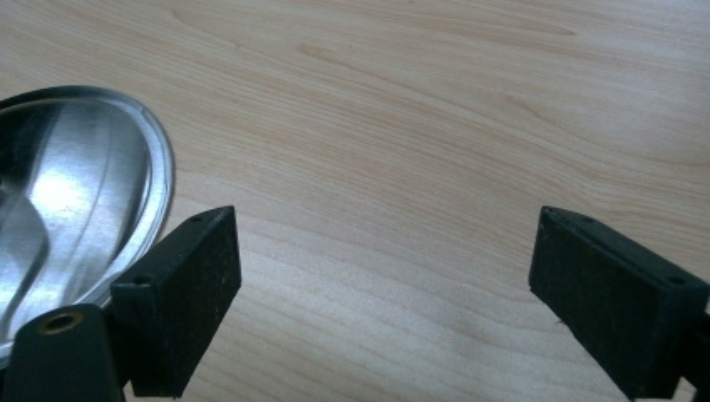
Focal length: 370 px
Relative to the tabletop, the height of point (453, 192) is 0.0 centimeters.
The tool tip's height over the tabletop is 4.2 centimeters.
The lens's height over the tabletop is 14.6 centimeters.
